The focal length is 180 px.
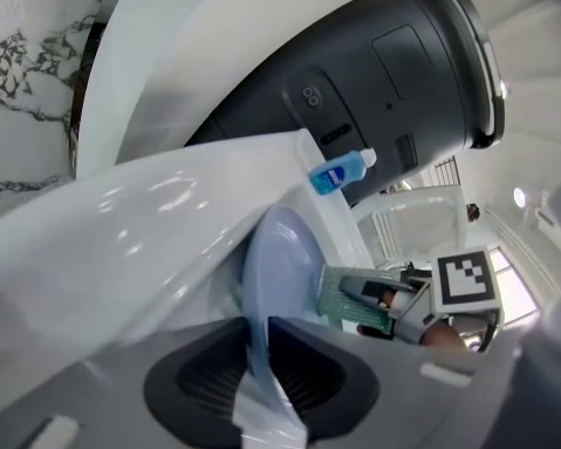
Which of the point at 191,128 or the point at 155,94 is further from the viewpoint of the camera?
the point at 191,128

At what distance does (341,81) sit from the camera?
35.1 centimetres

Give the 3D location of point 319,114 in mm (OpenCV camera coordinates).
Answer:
(103, -278, 410)

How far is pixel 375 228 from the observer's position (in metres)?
0.76

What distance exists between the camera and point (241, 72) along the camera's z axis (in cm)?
31.3

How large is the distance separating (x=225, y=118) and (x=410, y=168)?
1.824 feet

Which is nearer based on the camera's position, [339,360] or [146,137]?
[339,360]

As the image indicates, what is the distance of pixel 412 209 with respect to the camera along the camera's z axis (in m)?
0.65

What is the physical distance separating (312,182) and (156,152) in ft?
1.35

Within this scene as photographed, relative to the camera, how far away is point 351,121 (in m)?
0.41

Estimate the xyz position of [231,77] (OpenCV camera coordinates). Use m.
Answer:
(-0.096, -0.322, 0.312)

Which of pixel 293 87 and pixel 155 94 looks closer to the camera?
pixel 155 94

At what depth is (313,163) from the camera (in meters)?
0.33

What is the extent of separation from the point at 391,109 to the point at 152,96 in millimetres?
516

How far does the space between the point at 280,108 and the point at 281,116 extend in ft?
0.07

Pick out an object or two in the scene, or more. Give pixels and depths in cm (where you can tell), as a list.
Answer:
- plate (278,274)
- scrubber (347,301): 22.2 cm

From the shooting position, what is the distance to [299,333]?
0.258 ft

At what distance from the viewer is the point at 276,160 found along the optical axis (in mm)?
198
